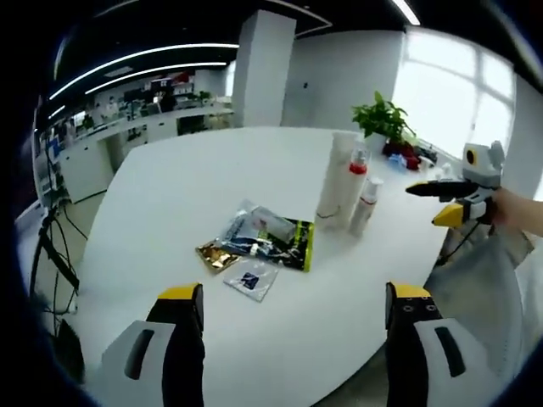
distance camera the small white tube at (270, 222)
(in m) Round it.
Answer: Depth: 0.30 m.
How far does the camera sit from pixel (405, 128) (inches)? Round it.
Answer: It's roughly 34 in from the lens.
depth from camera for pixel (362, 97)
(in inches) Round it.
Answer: Close to 82 in.
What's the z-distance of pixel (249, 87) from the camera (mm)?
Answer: Pixel (249, 87) sits about 2181 mm away.
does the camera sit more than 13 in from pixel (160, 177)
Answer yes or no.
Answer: Yes.
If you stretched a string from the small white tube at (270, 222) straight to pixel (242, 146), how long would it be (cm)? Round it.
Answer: ~54 cm
